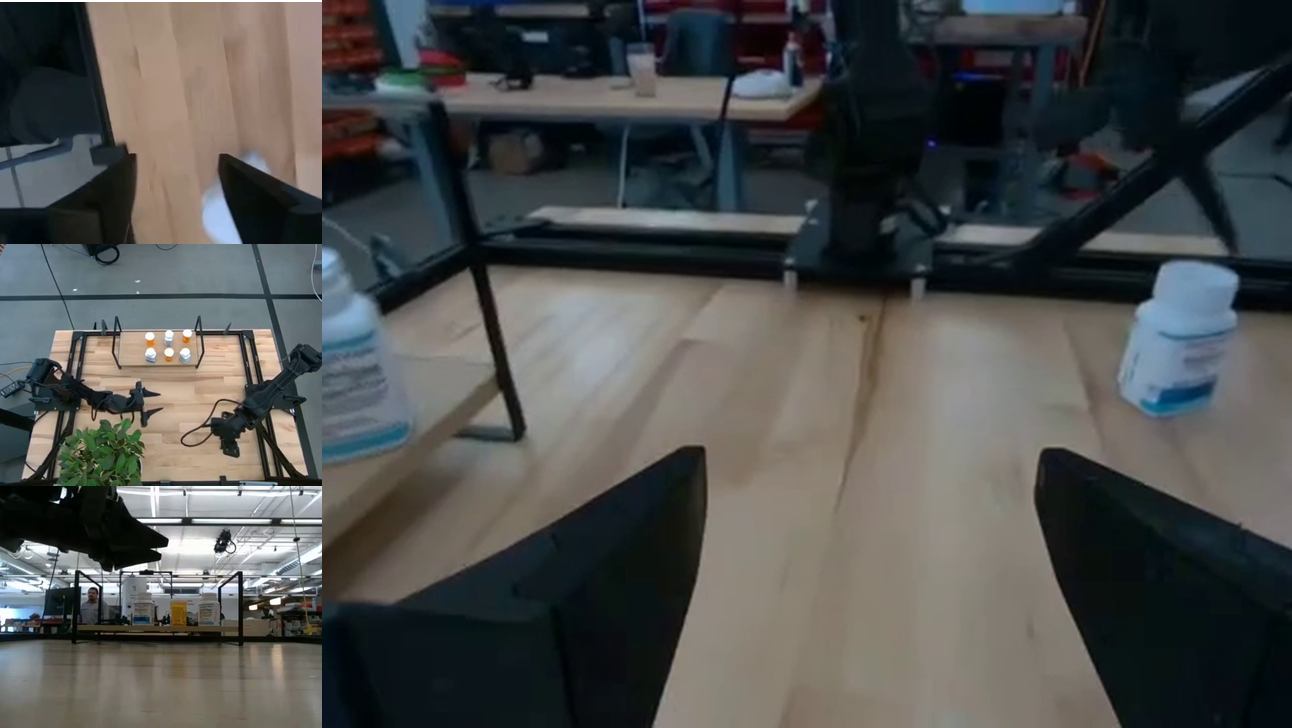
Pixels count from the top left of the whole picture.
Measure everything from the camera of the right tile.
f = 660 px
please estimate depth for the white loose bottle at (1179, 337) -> 36 centimeters
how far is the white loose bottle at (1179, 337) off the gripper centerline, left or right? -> 19 centimeters right
